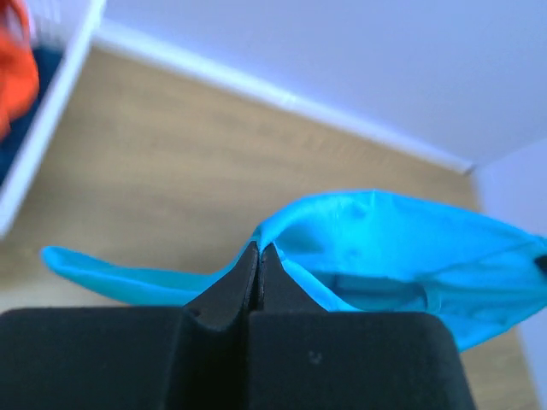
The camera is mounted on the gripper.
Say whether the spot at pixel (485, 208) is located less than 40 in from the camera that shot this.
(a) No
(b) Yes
(b)
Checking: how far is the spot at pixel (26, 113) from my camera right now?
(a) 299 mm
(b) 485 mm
(a)
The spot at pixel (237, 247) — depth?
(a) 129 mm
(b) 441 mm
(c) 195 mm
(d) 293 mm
(b)
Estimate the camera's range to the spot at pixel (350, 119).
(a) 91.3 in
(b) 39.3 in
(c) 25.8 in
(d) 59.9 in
(c)
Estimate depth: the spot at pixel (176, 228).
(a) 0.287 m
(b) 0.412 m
(b)
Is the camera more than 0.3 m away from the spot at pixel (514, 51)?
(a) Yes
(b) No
(a)
